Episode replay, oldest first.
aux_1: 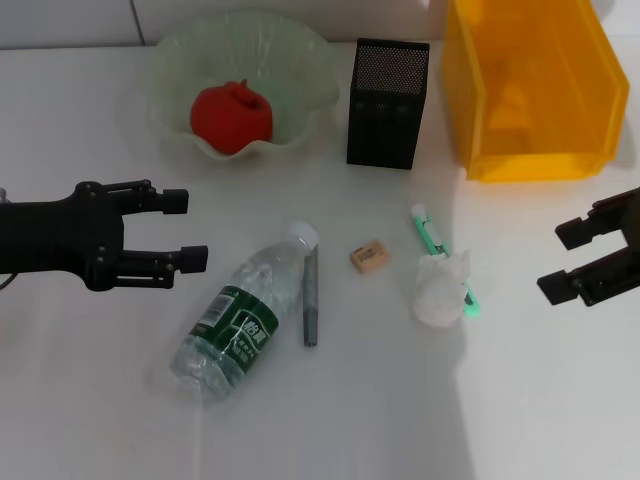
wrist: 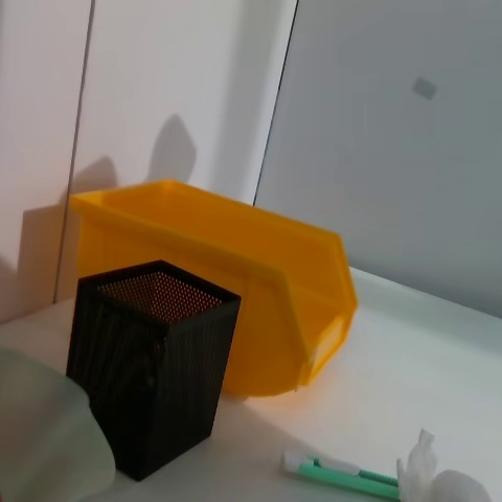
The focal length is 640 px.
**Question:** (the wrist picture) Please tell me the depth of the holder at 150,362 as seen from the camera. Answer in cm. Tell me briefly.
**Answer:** Looks like 36.7 centimetres.

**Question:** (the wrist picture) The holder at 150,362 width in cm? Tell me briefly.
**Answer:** Looks like 9.9 centimetres.

